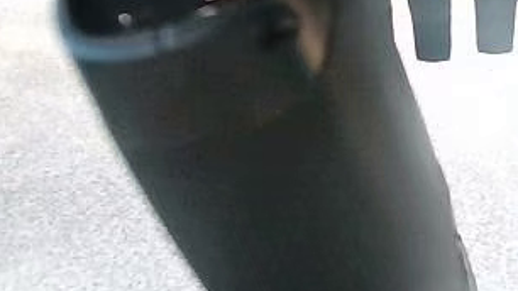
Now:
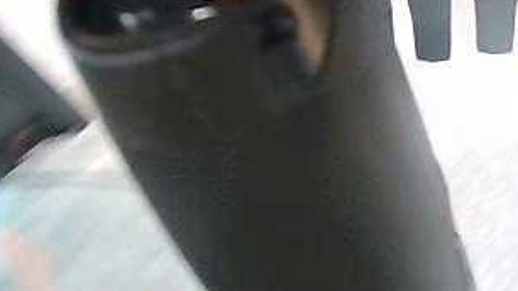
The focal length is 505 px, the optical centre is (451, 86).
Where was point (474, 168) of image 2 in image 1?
hidden
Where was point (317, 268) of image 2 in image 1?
on the gripper
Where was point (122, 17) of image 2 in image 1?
on the gripper
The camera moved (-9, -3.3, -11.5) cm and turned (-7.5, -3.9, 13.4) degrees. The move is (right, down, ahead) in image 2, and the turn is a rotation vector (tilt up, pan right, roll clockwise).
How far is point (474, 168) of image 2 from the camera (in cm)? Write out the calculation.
Same point in image 1: hidden, so can't triangulate
Estimated depth ≈ 66.0 cm
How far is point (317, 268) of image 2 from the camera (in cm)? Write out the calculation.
Same point in image 1: it moves with the camera, so can't triangulate
Estimated depth ≈ 6.5 cm
